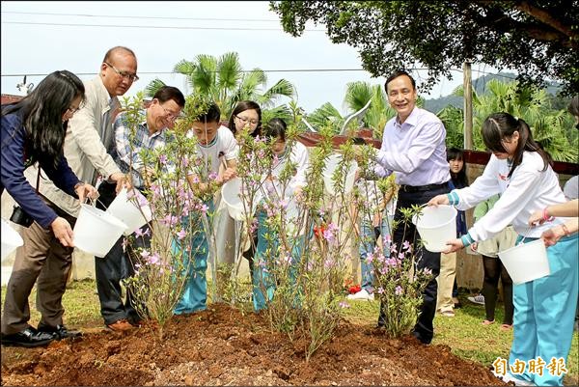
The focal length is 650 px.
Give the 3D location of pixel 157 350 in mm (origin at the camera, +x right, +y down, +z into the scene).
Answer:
(-672, 803, 3312)

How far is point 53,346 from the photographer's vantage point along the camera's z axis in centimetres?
369

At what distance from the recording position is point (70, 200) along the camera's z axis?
4102mm

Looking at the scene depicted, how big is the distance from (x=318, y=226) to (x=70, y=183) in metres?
1.57

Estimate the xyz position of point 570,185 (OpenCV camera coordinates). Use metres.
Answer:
(1.59, -0.04, 3.67)

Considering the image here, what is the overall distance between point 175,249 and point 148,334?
0.86m

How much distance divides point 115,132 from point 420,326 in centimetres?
238

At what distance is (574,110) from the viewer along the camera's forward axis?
3391 millimetres

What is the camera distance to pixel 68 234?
321cm

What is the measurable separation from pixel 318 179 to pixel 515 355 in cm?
156

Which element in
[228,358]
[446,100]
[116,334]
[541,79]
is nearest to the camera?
[228,358]

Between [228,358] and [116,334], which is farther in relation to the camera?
[116,334]

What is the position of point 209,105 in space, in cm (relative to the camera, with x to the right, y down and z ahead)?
(-51, -57, 418)

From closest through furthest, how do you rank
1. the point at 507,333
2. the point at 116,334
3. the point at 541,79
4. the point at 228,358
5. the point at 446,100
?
the point at 228,358 < the point at 116,334 < the point at 507,333 < the point at 541,79 < the point at 446,100

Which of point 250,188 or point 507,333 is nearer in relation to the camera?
point 250,188

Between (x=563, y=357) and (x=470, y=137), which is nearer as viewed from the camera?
(x=563, y=357)

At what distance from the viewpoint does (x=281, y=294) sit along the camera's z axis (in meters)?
3.46

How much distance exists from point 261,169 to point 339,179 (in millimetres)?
521

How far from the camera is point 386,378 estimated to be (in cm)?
298

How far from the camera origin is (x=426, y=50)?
983cm

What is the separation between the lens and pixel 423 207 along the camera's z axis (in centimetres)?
406

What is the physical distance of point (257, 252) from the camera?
3936mm

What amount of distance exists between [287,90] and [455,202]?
1289 centimetres
